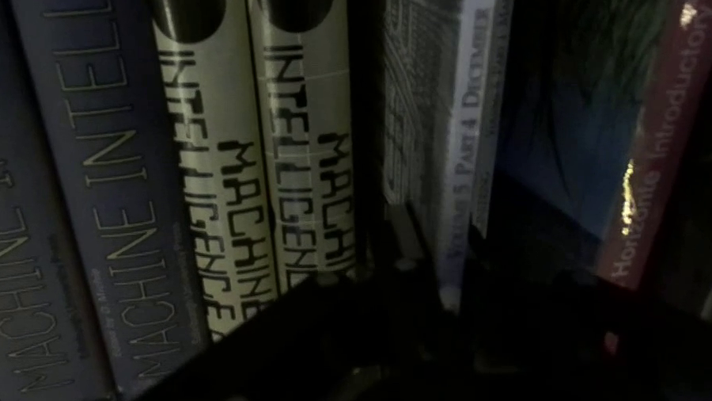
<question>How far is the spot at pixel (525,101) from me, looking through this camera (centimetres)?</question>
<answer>17 cm.</answer>
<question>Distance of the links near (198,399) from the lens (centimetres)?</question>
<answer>9 cm.</answer>
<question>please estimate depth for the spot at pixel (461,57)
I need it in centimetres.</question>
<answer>11 cm.</answer>
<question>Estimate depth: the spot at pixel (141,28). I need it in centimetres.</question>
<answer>15 cm.</answer>
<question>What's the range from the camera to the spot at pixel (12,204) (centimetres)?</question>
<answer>16 cm.</answer>
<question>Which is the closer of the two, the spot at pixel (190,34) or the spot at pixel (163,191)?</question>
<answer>The spot at pixel (190,34).</answer>
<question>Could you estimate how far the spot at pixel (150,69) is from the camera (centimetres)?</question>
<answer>15 cm.</answer>
